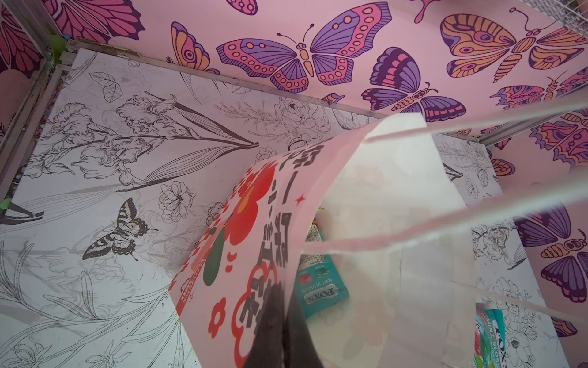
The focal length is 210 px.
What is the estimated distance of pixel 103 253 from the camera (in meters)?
0.291

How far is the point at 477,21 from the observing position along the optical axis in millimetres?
388

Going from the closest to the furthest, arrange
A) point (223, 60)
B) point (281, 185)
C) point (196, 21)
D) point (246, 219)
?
point (281, 185) → point (246, 219) → point (196, 21) → point (223, 60)

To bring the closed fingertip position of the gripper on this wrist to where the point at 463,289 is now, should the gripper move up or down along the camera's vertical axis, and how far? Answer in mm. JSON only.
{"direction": "down", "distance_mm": 40}

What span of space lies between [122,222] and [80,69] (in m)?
0.275

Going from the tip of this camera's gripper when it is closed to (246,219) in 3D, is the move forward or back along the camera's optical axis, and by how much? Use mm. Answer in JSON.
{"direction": "forward", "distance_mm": 70}

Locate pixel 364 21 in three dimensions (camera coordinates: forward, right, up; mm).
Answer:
(383, 155, 275)

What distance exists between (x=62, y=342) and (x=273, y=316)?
350mm

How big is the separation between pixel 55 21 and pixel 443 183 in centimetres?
64.1

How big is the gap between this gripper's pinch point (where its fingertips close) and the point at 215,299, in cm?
7.2

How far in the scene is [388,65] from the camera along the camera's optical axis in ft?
1.532

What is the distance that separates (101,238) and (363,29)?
0.553 m

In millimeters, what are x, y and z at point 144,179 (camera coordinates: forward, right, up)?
(339, -226, 0)

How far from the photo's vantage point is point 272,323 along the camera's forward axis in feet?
0.229

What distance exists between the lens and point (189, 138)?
0.385 meters

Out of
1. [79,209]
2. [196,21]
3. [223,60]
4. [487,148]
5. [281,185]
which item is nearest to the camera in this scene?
[281,185]

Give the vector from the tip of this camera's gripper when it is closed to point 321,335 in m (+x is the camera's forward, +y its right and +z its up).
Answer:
(0.126, 0.043, -0.105)

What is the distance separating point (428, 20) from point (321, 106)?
244mm

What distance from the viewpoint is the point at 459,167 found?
2.000ft

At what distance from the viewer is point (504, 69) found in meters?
0.483

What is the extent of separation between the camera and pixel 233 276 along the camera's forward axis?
139 mm

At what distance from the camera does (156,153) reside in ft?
1.176

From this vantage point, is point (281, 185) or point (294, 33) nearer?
point (281, 185)

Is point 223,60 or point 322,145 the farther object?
point 223,60

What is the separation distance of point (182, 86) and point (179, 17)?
0.108 m

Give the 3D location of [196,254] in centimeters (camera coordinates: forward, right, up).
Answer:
(25.1, -10.5, -8.5)

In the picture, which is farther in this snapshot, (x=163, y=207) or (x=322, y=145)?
(x=163, y=207)
